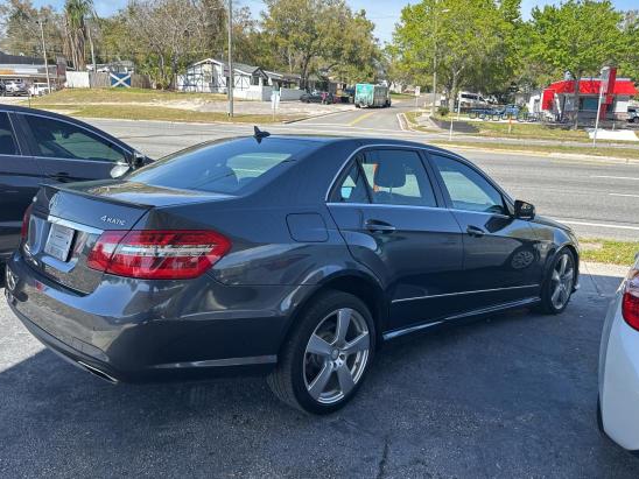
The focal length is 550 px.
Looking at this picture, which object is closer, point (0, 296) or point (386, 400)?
point (386, 400)

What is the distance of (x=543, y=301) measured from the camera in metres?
4.86

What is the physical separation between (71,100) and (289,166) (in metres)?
54.7

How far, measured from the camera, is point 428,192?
384 cm

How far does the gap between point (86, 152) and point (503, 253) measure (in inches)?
163

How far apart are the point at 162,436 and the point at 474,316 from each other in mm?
2391

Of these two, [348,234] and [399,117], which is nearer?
[348,234]

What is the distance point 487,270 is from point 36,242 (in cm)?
304

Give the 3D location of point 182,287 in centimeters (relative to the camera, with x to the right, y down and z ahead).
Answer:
(-62, 22, 254)

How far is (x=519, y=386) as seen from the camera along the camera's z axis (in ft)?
11.9

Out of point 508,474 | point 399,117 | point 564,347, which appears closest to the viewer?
point 508,474

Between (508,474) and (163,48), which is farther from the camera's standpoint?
(163,48)

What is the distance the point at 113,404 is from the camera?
3232mm

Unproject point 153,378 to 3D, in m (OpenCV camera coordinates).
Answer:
(-0.78, 0.65, 2.63)

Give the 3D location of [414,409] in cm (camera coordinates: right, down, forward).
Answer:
(57, 101, 329)

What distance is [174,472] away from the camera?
8.70 ft

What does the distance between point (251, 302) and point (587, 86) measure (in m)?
58.0

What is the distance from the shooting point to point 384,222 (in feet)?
11.1

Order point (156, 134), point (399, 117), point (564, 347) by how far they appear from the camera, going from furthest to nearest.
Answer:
point (399, 117) > point (156, 134) > point (564, 347)

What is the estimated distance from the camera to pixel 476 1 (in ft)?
158

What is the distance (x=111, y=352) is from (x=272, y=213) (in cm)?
101

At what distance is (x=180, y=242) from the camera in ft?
8.39

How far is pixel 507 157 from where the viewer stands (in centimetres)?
2035
